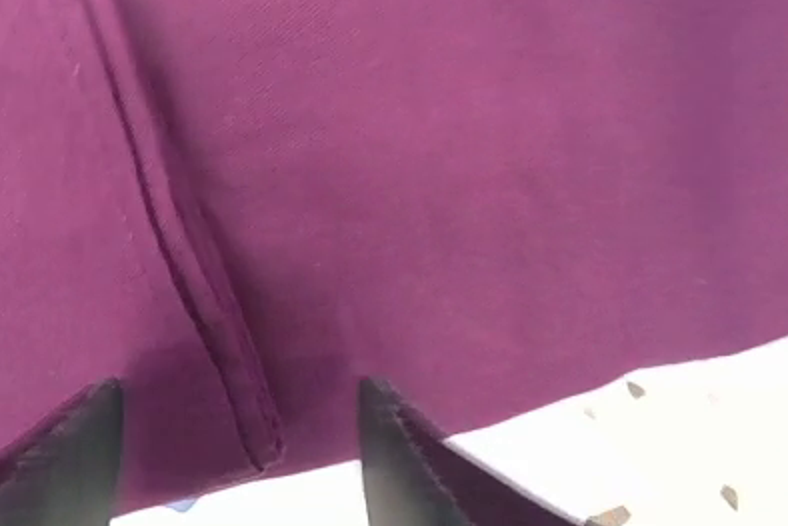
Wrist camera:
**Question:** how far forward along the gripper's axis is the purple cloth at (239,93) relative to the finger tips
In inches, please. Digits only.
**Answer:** 2.1

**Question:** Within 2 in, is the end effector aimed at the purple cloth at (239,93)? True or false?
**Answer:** true

